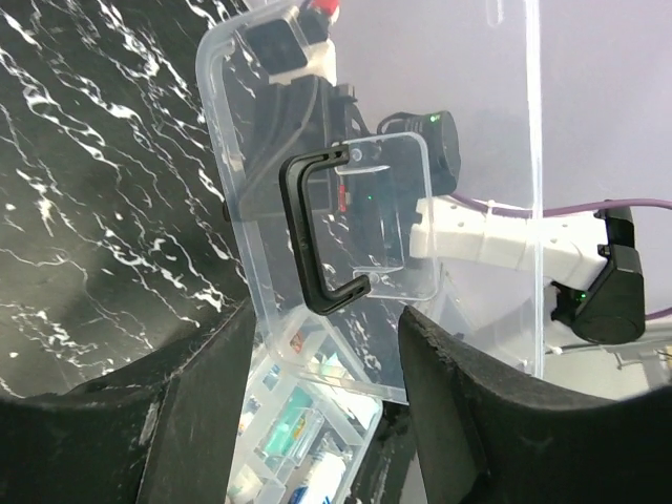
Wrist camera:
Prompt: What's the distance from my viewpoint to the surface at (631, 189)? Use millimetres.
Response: Depth: 615 millimetres.

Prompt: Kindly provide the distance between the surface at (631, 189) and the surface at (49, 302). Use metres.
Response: It comes to 0.761 metres.

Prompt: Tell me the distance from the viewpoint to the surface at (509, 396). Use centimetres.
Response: Depth: 6.4 centimetres.

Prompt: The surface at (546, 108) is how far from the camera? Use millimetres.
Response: 626 millimetres from the camera.

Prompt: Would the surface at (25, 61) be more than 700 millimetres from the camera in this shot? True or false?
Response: False

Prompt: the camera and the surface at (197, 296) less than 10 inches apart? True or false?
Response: False

